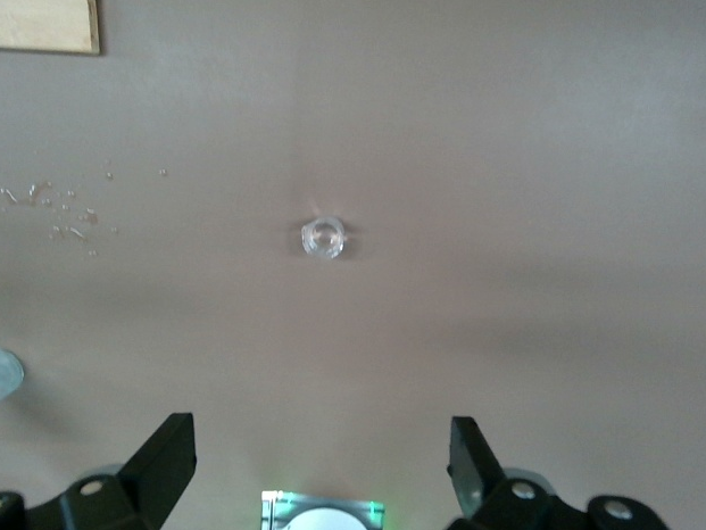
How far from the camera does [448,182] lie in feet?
1.834

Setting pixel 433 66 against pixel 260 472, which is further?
pixel 260 472

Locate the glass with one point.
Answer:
(323, 235)

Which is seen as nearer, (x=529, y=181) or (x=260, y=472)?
(x=529, y=181)

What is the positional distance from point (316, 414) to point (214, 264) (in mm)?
269

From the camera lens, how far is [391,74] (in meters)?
0.527

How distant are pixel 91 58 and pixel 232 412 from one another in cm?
51.3

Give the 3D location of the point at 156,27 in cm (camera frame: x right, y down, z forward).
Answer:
(-23.6, -28.5, 52.5)

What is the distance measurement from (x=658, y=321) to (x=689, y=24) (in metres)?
0.367

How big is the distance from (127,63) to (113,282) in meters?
0.290

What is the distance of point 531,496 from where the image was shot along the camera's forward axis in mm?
101

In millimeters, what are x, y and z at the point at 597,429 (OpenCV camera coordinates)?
(362, 244, 644)

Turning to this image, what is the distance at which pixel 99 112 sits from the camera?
55.5 centimetres

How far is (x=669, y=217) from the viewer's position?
0.558 meters

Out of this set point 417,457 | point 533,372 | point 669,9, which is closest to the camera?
point 669,9

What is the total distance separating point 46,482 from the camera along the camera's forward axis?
2.328 ft

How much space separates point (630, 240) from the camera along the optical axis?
1.863 ft

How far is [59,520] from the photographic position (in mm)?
96
